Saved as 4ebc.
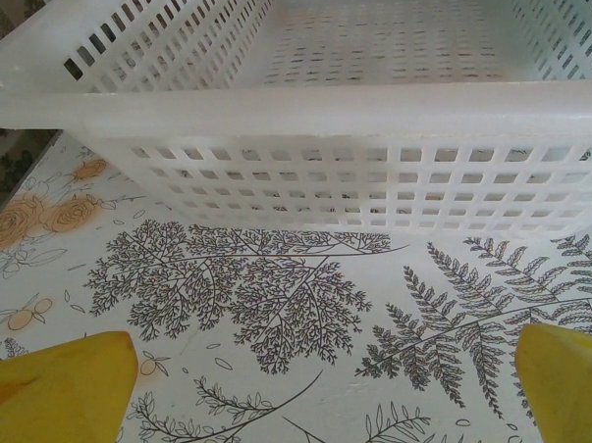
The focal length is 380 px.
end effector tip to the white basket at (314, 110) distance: 5.8 cm.
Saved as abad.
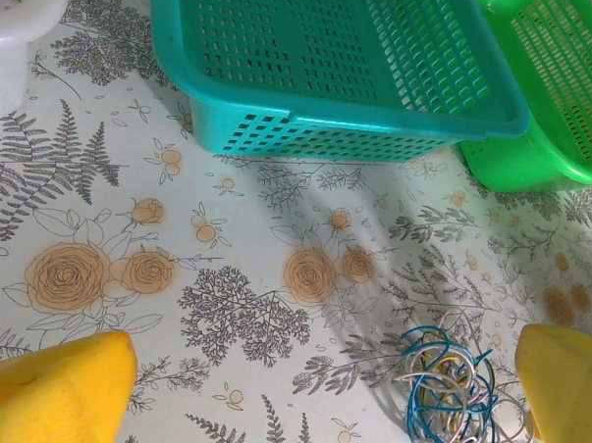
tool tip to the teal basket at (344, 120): 13.5 cm.
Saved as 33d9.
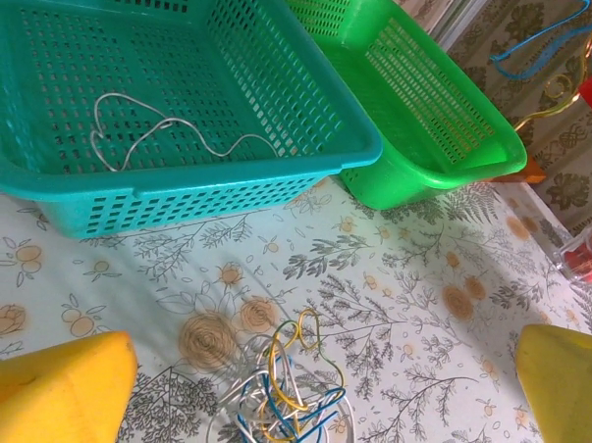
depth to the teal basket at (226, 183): 21.6 cm.
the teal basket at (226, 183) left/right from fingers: 5.4 cm left.
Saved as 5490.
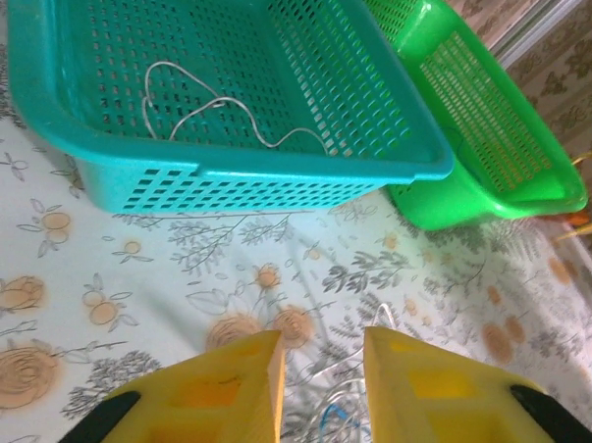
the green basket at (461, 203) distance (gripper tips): 26.3 cm.
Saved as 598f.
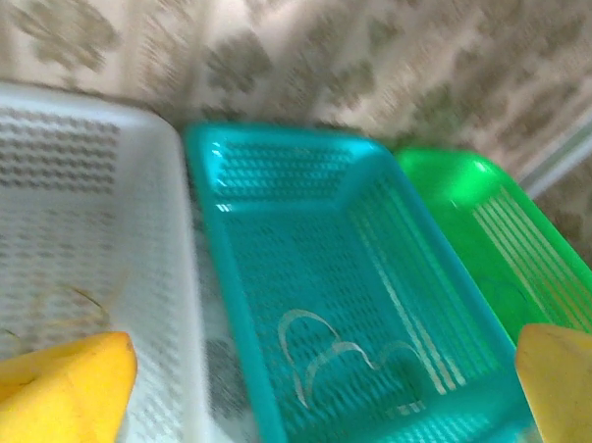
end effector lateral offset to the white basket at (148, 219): 15.0 cm left.
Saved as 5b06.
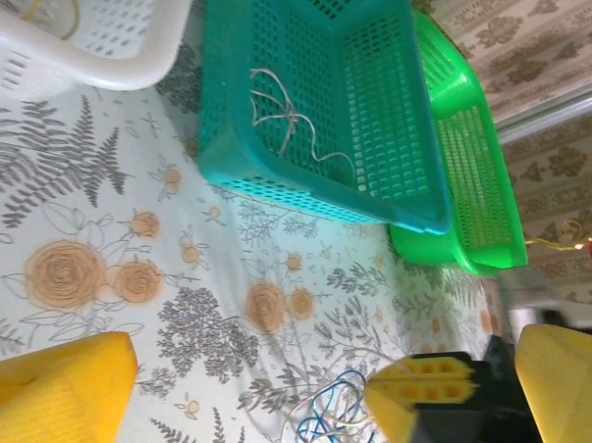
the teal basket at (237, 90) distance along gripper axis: 15.4 cm.
